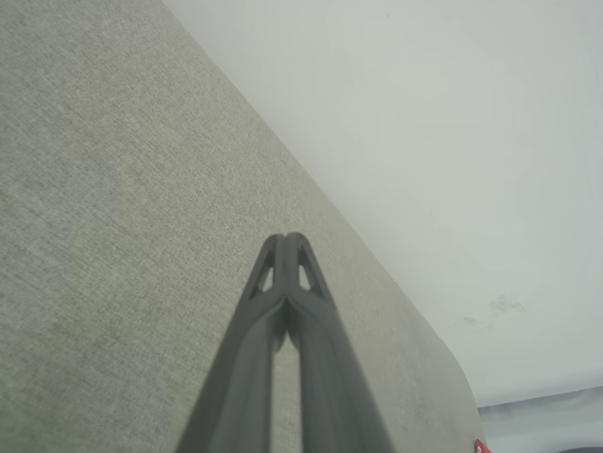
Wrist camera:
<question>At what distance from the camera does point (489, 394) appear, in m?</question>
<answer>Looks like 1.117 m.</answer>
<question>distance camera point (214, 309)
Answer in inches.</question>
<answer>I'd say 8.5 in.</answer>
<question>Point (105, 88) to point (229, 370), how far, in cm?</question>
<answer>Roughly 22.4 cm in a straight line.</answer>
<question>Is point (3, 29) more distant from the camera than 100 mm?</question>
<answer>yes</answer>
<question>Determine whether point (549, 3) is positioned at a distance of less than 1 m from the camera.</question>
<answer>yes</answer>
